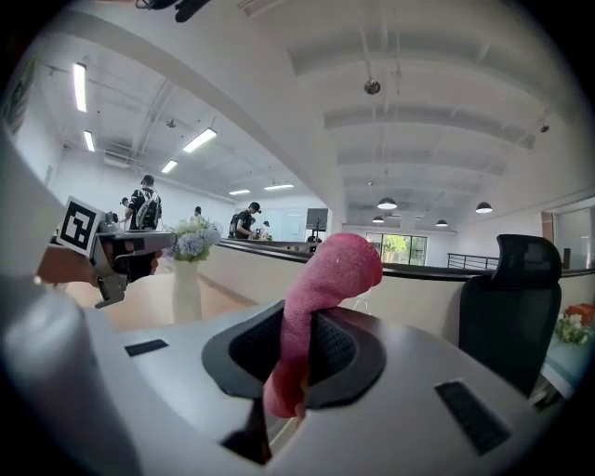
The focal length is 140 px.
- Estimate how far from the lens the spot at pixel (253,199) is. (Unit: metres)
- Approximately 6.02 metres
- Is the spot at pixel (202,122) set back farther from the camera than the pink cloth at (322,279)? Reply YES or NO.
- YES
- I need to know which of the spot at pixel (235,144) and the spot at pixel (366,130) is farther from the camera.
- The spot at pixel (235,144)
- hey which is further back, the spot at pixel (378,195) or the spot at pixel (189,149)
- The spot at pixel (378,195)
- 1 metre — is the spot at pixel (321,131) closer than that to the camera? Reply YES or NO.
- NO
- Please determine how far apart the pink cloth at (322,279) and the spot at pixel (321,131) are. (Unit: metres)
- Approximately 3.28 metres
